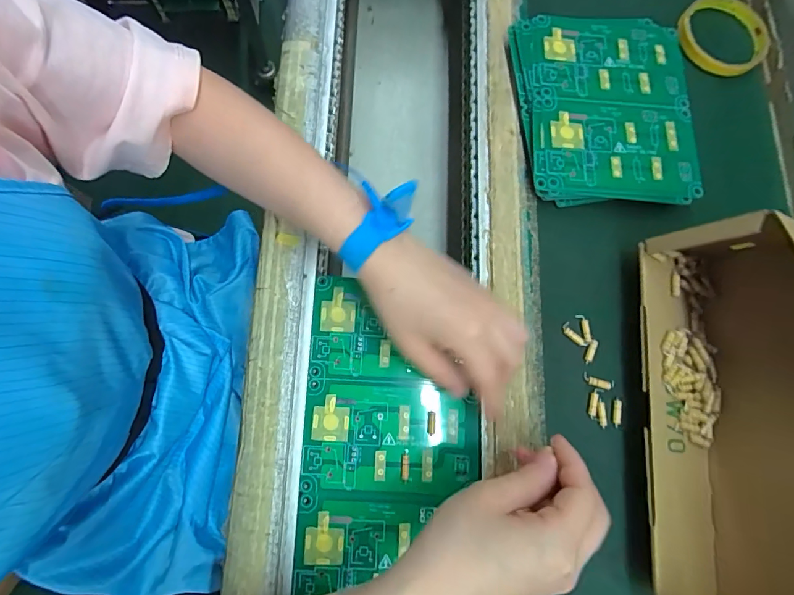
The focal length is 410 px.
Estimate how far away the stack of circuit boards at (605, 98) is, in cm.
36.7
